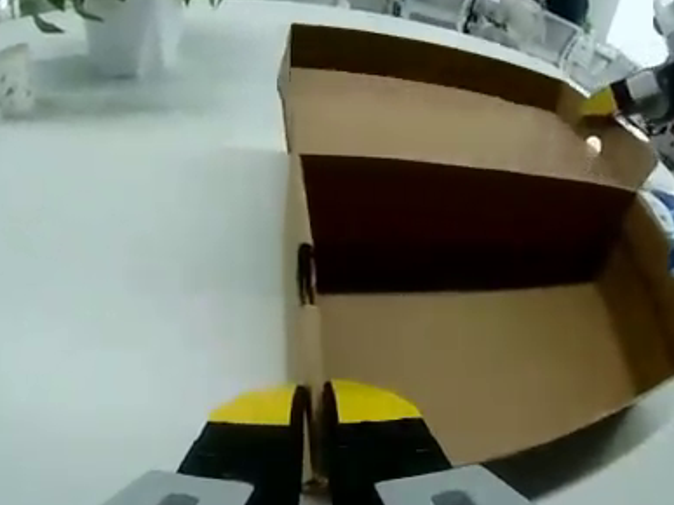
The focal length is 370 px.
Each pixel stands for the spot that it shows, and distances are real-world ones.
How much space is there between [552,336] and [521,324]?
2.9cm

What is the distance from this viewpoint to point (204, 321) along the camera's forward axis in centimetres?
21.1

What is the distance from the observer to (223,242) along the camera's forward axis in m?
0.25

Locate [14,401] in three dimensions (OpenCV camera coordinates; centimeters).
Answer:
(-18.5, 9.4, 14.1)

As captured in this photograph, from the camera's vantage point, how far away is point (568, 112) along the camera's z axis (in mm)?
312

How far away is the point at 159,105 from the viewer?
36.1cm

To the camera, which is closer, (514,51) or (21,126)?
(21,126)

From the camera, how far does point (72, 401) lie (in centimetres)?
15.6

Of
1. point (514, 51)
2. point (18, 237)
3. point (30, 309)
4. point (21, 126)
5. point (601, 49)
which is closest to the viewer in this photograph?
point (30, 309)

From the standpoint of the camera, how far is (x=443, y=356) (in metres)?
0.21

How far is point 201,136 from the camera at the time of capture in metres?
0.33

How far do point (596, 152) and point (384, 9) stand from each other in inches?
115.61

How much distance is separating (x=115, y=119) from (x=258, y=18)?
1.611ft

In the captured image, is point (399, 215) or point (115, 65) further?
point (115, 65)

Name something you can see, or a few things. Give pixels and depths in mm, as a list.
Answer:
- brown cardboard shoe box (483, 361): 211 mm
- small white cup (13, 79): 275 mm

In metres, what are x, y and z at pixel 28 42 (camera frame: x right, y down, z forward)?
(-0.659, -0.442, 0.484)

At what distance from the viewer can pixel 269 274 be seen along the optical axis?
0.24m

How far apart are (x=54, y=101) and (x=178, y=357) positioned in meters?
0.40
